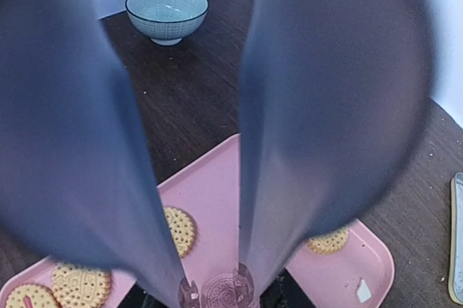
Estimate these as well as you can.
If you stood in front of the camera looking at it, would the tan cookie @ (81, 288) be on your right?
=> yes
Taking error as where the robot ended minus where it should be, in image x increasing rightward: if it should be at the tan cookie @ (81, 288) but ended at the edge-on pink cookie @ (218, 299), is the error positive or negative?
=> positive
